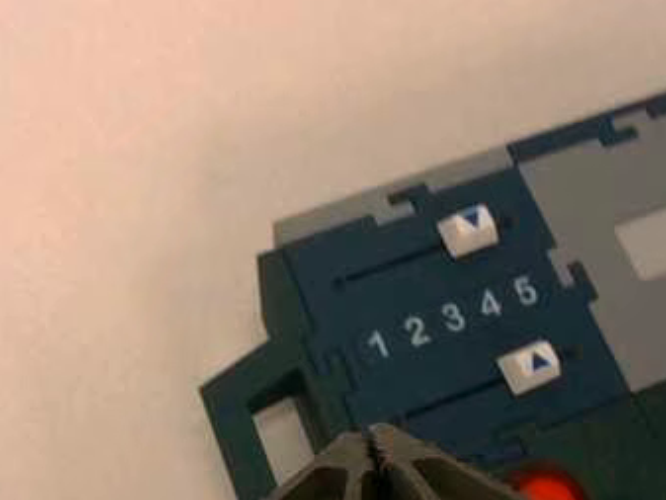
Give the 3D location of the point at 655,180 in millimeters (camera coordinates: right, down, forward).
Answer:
(128, -27, 348)

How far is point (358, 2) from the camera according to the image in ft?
1.575

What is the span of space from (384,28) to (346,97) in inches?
1.91

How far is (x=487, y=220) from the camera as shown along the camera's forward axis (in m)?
0.321

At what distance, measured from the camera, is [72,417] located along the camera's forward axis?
15.03 inches

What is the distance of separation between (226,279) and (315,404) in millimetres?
122

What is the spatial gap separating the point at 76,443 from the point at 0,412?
0.038m

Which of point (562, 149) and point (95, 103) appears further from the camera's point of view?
point (95, 103)

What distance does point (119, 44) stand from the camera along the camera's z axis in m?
0.461

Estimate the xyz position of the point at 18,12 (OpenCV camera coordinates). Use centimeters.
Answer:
(-16.9, -12.7, 46.5)

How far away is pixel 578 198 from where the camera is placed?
34.2cm

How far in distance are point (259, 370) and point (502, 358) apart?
0.088 m

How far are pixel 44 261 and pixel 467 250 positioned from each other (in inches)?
8.20

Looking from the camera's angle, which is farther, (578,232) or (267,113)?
(267,113)

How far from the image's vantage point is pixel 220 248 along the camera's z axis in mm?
418

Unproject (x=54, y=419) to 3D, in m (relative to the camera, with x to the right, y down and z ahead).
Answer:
(-0.127, 0.077, 0.381)

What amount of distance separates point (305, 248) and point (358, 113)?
14.6 cm

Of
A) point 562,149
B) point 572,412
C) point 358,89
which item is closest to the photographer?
point 572,412

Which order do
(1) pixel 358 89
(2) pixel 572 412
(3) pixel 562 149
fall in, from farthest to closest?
1. (1) pixel 358 89
2. (3) pixel 562 149
3. (2) pixel 572 412

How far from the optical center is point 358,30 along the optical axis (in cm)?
47.2

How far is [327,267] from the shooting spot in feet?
1.062

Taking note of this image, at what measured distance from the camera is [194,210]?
0.426 metres
